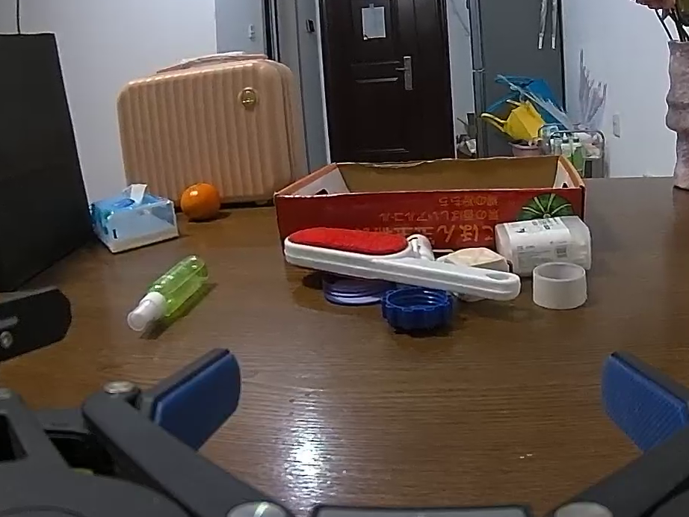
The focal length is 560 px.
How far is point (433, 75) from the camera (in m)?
4.934
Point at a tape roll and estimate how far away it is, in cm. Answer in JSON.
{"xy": [560, 285], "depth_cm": 42.5}
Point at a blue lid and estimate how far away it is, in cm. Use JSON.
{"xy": [418, 307], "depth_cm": 41.4}
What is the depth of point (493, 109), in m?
3.200
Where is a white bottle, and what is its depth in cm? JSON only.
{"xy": [543, 246], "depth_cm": 48.6}
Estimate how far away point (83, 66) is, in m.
2.899
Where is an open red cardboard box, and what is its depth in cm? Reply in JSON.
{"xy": [422, 205], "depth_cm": 56.1}
